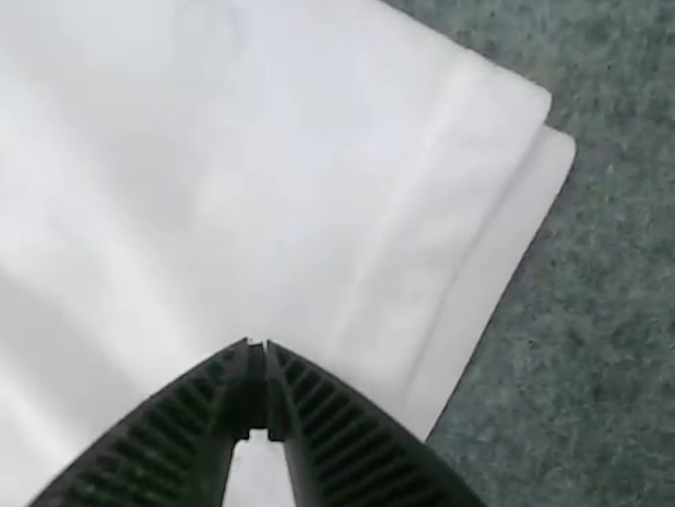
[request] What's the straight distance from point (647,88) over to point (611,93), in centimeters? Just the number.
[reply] 0.8
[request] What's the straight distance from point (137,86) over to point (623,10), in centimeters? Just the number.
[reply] 9.8
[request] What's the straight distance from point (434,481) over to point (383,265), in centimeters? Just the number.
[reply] 5.2
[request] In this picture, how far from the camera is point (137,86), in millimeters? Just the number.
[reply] 122
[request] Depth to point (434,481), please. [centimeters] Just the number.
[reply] 9.1
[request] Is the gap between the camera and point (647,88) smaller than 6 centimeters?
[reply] no
